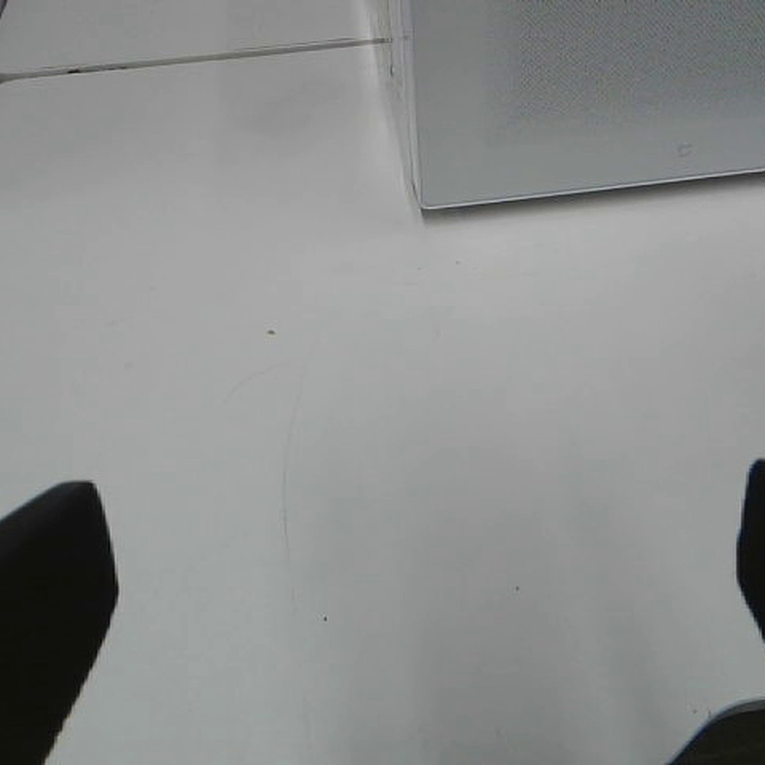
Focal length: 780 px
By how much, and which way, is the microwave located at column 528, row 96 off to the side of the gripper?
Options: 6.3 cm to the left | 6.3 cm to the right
6.3 cm to the right
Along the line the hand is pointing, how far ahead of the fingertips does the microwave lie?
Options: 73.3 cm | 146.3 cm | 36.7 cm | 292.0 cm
36.7 cm
